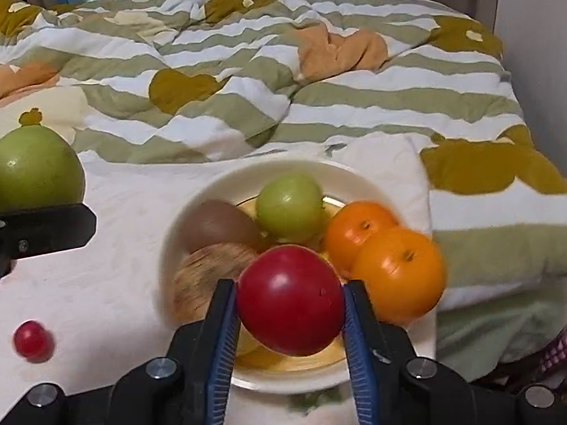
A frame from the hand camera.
[request] If a ripple spread out evenly in all directions from the camera, which object would it pass second, the green apple located at column 288, row 207 or the red fruit located at column 288, row 292?
[reply] the green apple
[request] Pulled directly away from the camera, would the green apple located at column 288, row 207 lead the way ahead of the red fruit located at column 288, row 292?
[reply] yes
